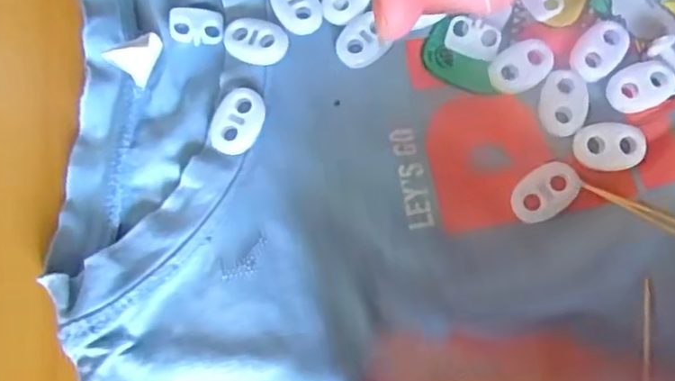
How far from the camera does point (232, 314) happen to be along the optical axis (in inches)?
8.07

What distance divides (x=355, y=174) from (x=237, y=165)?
0.039 metres

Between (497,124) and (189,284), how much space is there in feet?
0.372

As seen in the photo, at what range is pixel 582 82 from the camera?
208 millimetres

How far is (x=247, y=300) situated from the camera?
206 mm

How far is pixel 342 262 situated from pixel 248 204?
36 millimetres

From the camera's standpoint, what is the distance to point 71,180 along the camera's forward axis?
0.217 m

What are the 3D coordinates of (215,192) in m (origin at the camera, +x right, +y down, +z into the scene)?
(-0.040, 0.001, 0.211)

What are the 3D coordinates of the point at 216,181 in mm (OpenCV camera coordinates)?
(-39, -3, 212)

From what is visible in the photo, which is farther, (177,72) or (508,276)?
(177,72)

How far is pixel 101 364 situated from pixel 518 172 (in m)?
0.142

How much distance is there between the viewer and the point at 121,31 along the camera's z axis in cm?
22.7

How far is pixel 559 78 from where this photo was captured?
0.210 m

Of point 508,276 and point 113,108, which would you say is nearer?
point 508,276

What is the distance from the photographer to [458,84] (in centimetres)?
21.7

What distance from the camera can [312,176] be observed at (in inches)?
8.35

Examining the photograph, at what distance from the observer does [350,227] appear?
208 millimetres

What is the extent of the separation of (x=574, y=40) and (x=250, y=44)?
10.9 centimetres

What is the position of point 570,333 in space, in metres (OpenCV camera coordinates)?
(0.070, 0.043, 0.193)

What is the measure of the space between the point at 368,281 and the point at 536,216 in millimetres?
57
